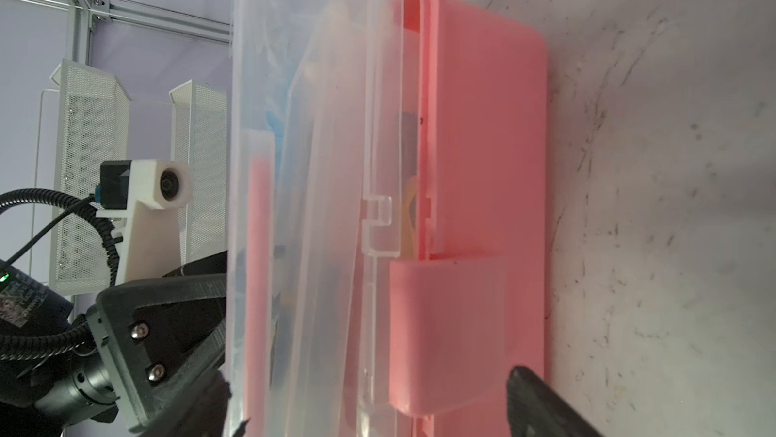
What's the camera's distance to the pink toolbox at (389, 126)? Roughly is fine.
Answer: Around 12 centimetres.
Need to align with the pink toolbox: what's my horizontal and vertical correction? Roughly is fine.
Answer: Right by 1 centimetre / up by 6 centimetres.
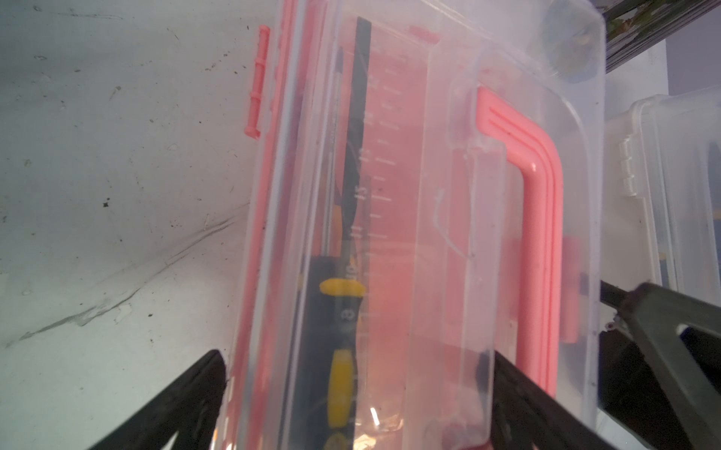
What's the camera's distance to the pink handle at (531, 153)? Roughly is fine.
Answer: Around 9 centimetres.
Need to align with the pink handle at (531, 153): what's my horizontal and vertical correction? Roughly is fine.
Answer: Right by 7 centimetres / up by 7 centimetres.
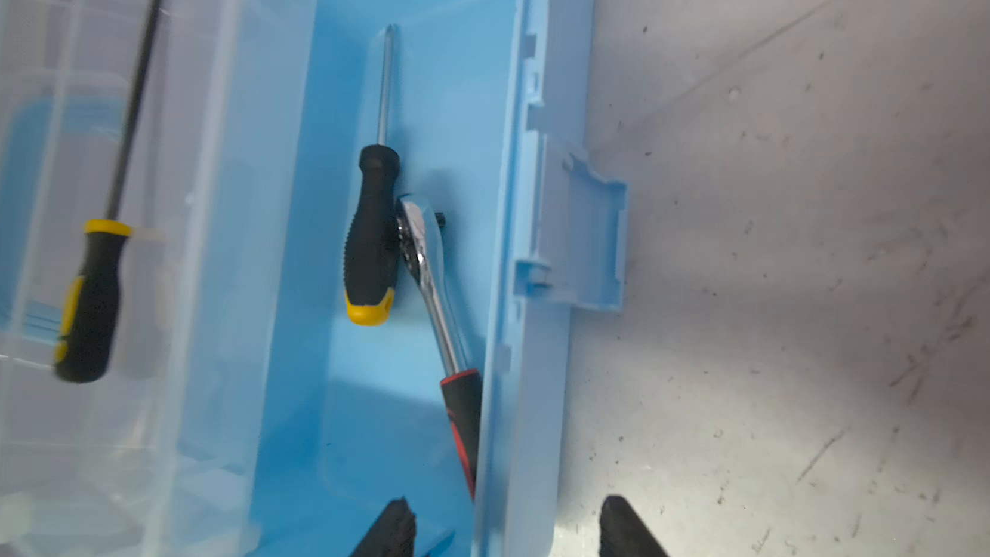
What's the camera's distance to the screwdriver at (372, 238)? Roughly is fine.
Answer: Around 18 centimetres.
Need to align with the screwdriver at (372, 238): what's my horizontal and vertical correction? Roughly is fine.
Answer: Left by 6 centimetres / up by 3 centimetres.
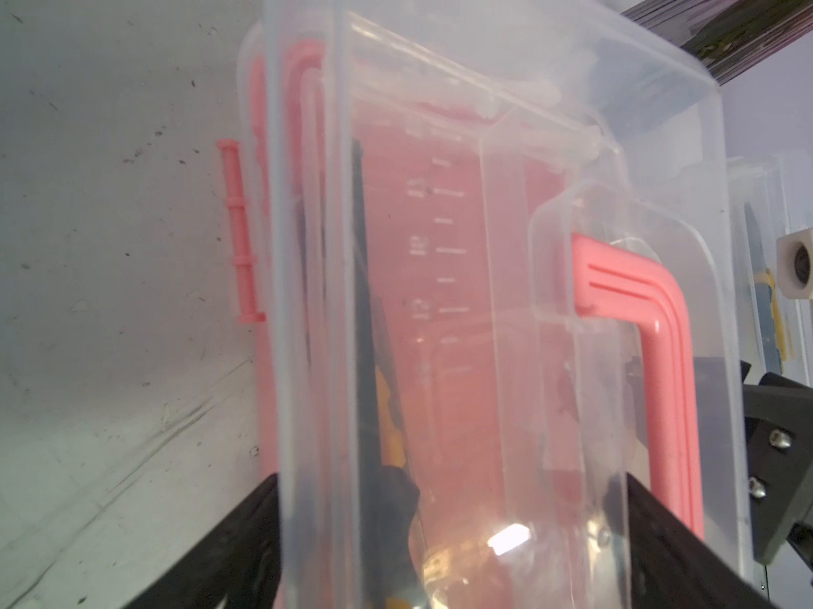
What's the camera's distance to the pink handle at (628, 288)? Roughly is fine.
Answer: Around 9 centimetres.
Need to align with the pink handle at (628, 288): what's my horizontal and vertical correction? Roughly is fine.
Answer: Right by 5 centimetres / up by 5 centimetres.
